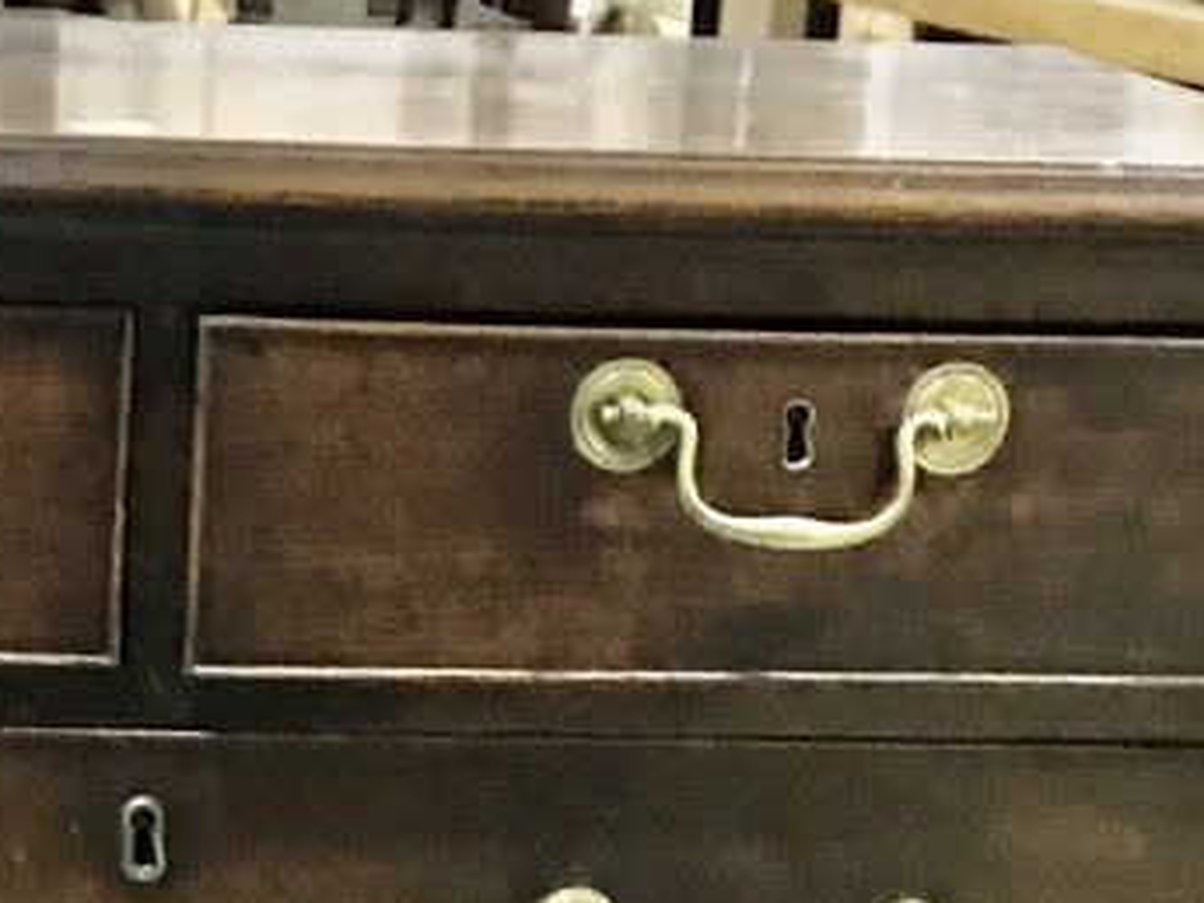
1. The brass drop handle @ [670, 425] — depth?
About 1.76 m
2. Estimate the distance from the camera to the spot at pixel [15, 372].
About 1.75 m
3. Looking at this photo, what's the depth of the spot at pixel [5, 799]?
About 1.80 m
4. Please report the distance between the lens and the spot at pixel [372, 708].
About 1.80 m
